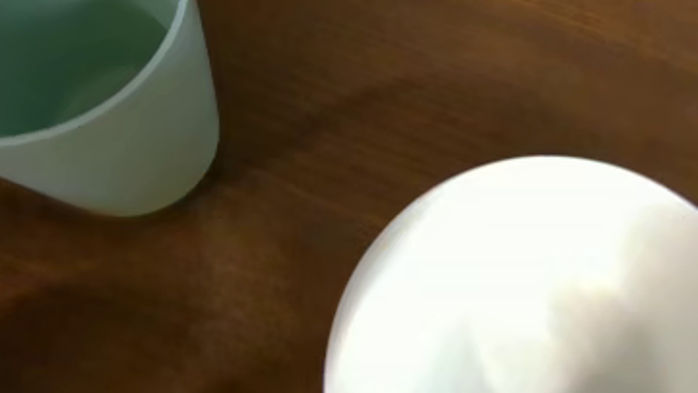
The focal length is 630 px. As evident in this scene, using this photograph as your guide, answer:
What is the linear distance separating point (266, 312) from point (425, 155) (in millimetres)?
77

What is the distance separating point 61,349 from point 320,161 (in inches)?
4.03

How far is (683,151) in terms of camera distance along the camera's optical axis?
222 mm

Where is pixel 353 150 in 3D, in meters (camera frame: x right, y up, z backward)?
(0.002, 0.016, -0.226)

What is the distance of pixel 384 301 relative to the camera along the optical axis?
6.93 inches

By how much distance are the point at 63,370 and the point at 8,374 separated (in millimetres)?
16

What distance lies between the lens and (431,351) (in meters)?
0.20

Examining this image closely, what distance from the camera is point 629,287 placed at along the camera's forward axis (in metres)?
0.19

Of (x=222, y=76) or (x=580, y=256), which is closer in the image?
(x=580, y=256)

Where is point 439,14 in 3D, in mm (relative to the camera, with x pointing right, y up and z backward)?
(35, 70, -244)

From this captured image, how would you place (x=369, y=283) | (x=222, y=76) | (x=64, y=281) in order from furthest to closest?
(x=222, y=76)
(x=64, y=281)
(x=369, y=283)

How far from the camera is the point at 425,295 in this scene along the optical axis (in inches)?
7.61

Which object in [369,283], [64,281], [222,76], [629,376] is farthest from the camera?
[222,76]

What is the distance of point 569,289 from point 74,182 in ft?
0.49

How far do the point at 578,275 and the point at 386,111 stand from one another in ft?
0.29

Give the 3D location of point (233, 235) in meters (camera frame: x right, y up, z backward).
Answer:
(-0.038, -0.013, -0.217)

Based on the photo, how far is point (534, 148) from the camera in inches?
8.82

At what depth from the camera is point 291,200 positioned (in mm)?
220

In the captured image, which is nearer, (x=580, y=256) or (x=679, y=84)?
(x=580, y=256)

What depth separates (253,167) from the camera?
0.738 ft

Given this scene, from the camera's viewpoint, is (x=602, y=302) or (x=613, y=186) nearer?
(x=613, y=186)

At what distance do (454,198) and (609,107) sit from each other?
9.9 centimetres

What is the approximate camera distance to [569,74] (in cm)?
23.4
